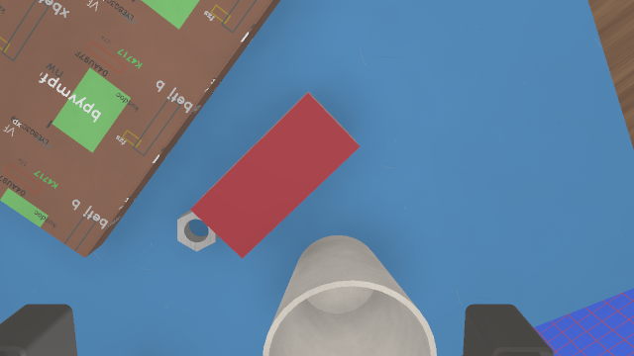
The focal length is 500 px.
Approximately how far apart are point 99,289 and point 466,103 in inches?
11.42

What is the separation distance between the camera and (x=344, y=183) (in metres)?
0.346

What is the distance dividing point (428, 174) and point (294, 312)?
0.429 ft

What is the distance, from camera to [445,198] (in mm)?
349

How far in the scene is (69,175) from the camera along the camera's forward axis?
1.031 feet

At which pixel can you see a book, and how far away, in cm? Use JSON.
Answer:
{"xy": [105, 100], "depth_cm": 30.6}

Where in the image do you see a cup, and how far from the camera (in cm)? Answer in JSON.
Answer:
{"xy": [346, 309], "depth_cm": 36.0}

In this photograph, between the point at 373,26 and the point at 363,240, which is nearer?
the point at 373,26

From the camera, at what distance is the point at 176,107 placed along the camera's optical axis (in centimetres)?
30.7

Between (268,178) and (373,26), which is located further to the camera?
(373,26)

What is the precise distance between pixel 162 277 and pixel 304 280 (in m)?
0.141

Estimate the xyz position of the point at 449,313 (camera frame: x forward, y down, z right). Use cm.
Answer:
(36.6, 10.0, 9.7)

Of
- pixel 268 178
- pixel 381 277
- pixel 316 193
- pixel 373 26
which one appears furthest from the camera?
pixel 316 193

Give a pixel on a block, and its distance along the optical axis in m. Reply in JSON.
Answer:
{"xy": [275, 175], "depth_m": 0.295}

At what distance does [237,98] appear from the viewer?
334mm

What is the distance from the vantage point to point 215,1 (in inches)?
11.63

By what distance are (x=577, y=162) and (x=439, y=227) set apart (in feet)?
0.344

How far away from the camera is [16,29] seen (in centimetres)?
29.7

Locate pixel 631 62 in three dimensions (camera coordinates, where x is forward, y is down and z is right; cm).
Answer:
(33.4, -7.8, 21.1)

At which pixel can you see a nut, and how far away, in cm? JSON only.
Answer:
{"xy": [191, 237], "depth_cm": 34.4}

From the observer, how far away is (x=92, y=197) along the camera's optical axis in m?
0.317
